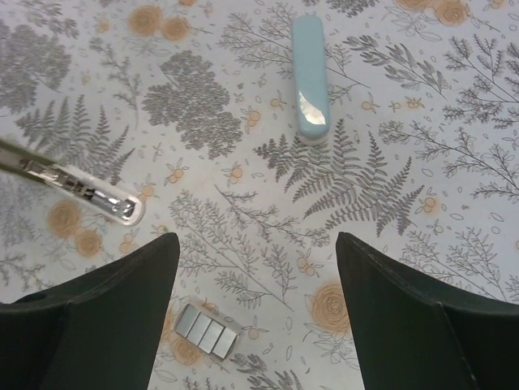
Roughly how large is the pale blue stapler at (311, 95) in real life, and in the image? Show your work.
Real size ≈ 11.0 cm
Edge pixels: (305, 15), (315, 144)
Apparent size = sqrt((315 - 305)^2 + (144 - 15)^2) = 129 px
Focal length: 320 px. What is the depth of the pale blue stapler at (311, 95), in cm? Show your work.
Distance from the camera = focal length * real size / apparent size = 320 * 11.0 / 129 = 27.3 cm
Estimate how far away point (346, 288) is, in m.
0.134
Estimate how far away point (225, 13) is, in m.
0.344
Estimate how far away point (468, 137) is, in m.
0.283
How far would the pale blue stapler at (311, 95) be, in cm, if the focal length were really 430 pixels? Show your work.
Distance from the camera = focal length * real size / apparent size = 430 * 11.0 / 129 = 36.7 cm
